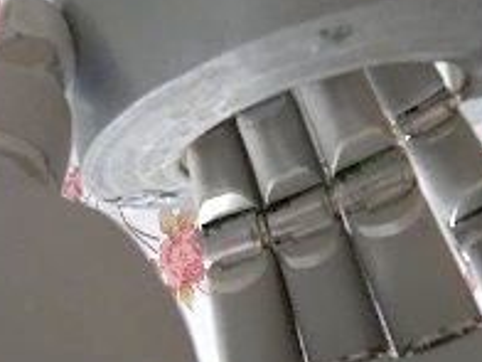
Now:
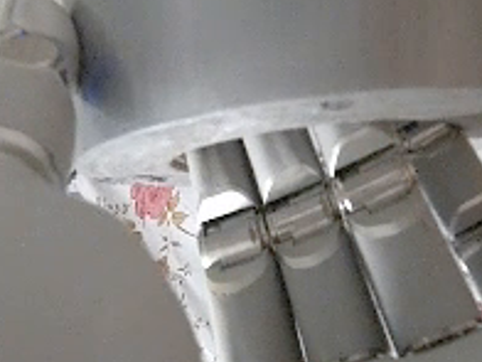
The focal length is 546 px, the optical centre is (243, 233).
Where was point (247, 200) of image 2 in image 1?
moved
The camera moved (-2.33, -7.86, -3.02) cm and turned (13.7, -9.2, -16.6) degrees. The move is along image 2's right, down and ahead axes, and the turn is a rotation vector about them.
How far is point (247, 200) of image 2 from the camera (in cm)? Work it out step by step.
Match in image 1: it moved, so can't triangulate
Depth by eye ≈ 11.4 cm
